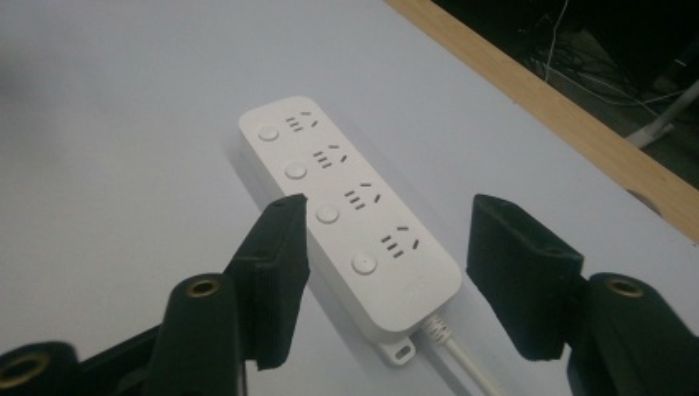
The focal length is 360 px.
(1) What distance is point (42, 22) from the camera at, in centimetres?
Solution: 37.2 centimetres
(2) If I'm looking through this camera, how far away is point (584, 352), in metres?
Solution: 0.065 metres
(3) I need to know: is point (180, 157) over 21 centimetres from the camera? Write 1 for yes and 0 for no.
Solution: 1
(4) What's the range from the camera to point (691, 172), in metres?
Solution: 1.413 metres
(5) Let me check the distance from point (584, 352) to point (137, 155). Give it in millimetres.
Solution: 314 millimetres
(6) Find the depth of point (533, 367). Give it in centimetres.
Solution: 22.5 centimetres
